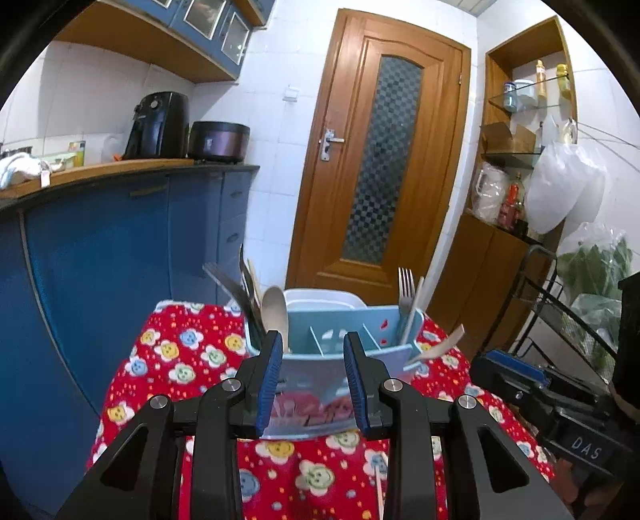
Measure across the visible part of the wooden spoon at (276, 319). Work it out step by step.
Actual size ≈ 2.5 cm
Endpoints: (261, 321), (288, 318)
Size in the image = √((288 − 261)² + (321 − 318)²) = 27 px
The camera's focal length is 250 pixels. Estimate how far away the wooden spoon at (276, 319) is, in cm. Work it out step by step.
Distance = focal length × actual size ÷ size in the image = 250 × 2.5 ÷ 27 = 23.1 cm
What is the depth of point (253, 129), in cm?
119.8
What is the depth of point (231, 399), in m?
0.074
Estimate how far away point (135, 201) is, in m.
0.463
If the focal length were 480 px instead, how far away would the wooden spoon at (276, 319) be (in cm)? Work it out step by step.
Distance = focal length × actual size ÷ size in the image = 480 × 2.5 ÷ 27 = 44.4 cm
